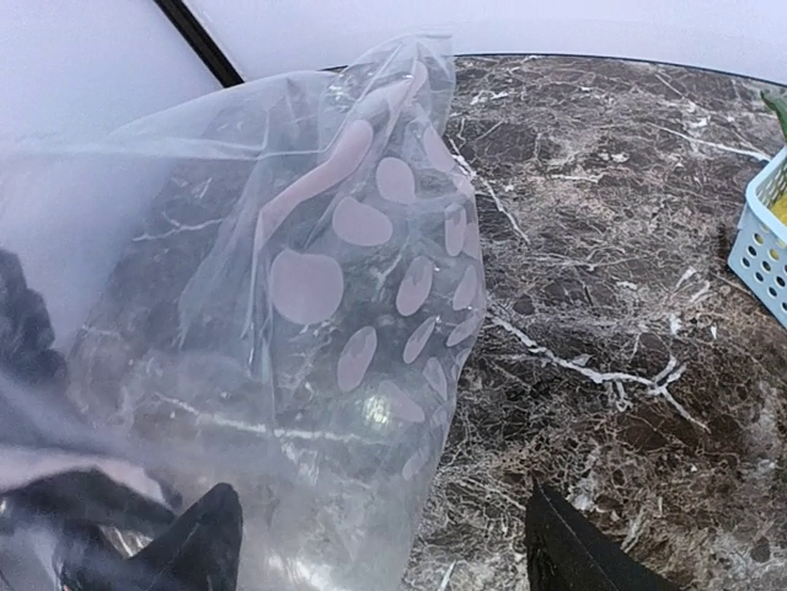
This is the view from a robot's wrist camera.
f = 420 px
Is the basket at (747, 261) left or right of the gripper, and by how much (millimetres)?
Right by 253 millimetres
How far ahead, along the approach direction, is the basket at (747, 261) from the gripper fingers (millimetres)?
144 millimetres
